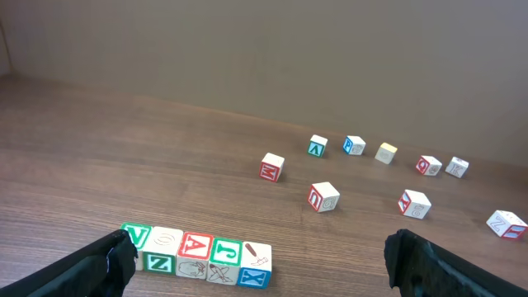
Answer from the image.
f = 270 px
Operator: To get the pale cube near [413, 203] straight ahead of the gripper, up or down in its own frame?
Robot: Down
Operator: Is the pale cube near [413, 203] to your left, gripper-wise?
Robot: No
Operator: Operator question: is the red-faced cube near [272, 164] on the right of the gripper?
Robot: Yes
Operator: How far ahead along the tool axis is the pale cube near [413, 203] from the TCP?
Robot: ~24.7 cm
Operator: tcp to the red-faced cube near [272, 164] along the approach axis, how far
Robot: ~28.4 cm
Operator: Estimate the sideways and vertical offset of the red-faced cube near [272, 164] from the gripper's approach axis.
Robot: Right by 1.2 cm and down by 12.7 cm
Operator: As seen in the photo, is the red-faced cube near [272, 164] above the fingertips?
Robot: Yes
